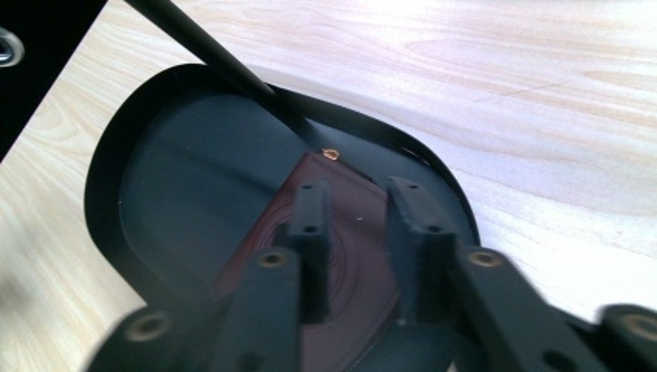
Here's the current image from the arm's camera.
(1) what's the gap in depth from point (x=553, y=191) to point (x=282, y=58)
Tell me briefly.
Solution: By about 10.2 cm.
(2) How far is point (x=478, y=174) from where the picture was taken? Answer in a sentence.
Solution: I'd estimate 17.6 cm.
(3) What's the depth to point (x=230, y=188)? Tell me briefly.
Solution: 23.7 cm or so.
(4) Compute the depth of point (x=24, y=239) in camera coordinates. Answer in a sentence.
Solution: It's 32.7 cm away.
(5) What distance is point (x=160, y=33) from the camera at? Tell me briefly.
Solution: Depth: 34.5 cm.
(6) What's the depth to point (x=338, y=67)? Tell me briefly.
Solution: Roughly 23.6 cm.
